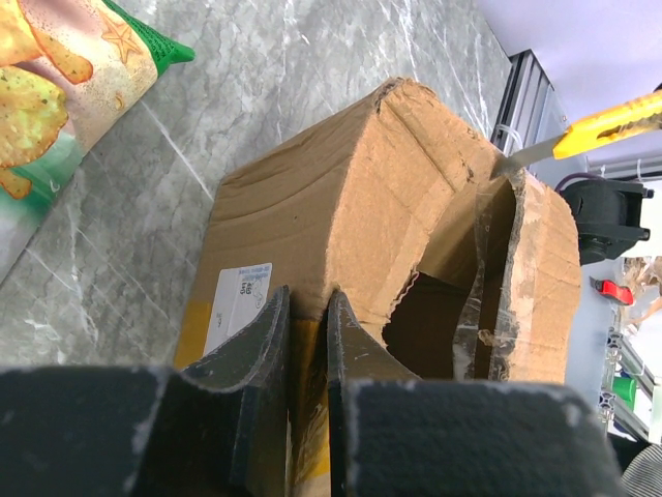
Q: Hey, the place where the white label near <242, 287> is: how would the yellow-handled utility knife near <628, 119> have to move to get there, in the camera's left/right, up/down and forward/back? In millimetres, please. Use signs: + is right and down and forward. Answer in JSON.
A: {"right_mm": -171, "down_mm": 74, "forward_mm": 18}
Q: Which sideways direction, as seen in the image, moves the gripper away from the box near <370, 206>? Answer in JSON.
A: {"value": "left"}
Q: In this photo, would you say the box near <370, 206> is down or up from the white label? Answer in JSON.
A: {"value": "up"}
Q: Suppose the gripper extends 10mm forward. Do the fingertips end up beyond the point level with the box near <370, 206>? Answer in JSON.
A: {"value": false}
